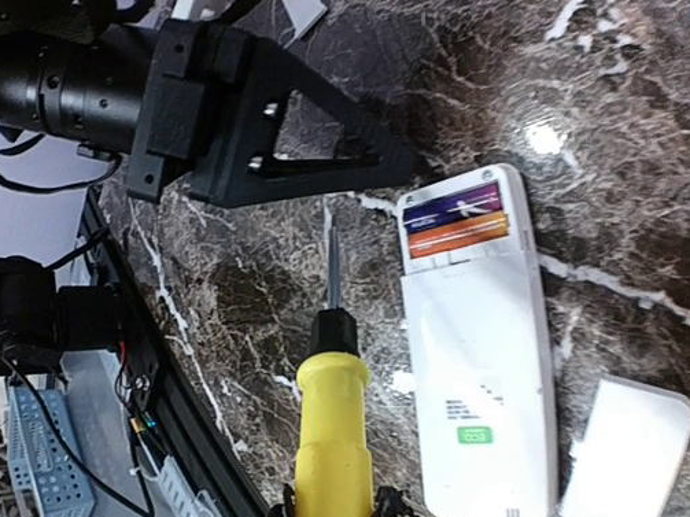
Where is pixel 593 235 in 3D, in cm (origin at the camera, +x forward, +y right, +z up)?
(15.3, 8.9, 0.9)

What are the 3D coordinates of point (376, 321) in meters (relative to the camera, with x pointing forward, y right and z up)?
(0.219, 0.015, -0.030)

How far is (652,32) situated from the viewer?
5.32 inches

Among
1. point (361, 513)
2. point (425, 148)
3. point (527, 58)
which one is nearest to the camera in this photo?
point (361, 513)

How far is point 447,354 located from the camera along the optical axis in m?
0.173

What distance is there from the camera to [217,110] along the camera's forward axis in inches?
6.27

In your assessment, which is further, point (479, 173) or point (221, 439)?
point (221, 439)

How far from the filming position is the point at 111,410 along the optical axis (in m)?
0.455

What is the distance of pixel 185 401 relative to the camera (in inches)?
13.37

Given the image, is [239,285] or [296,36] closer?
[296,36]

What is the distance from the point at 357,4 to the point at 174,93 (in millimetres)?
144

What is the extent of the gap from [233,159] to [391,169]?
2.53 inches

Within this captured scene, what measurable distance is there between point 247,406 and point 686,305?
9.84 inches

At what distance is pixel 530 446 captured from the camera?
0.148m

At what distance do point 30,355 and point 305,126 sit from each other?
30.3 centimetres

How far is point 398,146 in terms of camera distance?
18.8cm

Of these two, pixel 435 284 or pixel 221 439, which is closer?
pixel 435 284

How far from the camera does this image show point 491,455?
6.14 inches

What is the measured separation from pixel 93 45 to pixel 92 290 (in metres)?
0.299

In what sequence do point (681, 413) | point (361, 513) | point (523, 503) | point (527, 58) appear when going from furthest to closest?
point (527, 58) > point (523, 503) > point (681, 413) > point (361, 513)

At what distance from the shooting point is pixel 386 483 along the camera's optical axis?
20.8 centimetres

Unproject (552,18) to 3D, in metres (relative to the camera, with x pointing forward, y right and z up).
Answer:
(0.163, 0.084, 0.099)
